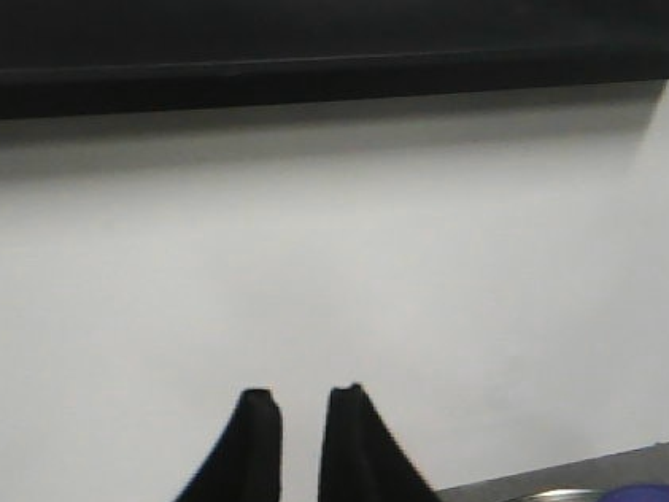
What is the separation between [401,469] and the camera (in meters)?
0.091

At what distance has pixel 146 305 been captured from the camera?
454 mm

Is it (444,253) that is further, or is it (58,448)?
(444,253)

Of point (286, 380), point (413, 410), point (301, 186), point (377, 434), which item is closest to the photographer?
point (377, 434)

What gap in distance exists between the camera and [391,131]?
0.466m

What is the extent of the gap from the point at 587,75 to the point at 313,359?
23.6cm

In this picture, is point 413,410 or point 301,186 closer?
point 301,186

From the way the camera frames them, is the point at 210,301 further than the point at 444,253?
No

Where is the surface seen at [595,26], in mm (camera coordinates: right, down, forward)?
(139, -120, 421)

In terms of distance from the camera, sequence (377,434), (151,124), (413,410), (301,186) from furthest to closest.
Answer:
(413,410), (301,186), (151,124), (377,434)

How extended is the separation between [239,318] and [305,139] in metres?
0.117

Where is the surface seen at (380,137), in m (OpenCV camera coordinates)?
(0.027, -0.068, 0.465)

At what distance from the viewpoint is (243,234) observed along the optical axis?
0.458 meters

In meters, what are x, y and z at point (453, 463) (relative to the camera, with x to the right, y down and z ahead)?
(0.086, 0.153, 0.579)

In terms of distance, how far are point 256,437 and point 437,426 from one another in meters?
0.484

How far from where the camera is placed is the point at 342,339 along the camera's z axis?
1.664 feet

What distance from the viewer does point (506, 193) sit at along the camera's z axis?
508 millimetres

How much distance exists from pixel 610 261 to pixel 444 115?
176mm

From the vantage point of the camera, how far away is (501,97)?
483 millimetres

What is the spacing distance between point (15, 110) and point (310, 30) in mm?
138

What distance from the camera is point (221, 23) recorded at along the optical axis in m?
0.354

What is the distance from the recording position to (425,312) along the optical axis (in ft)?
1.708

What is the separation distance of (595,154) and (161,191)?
0.283 metres
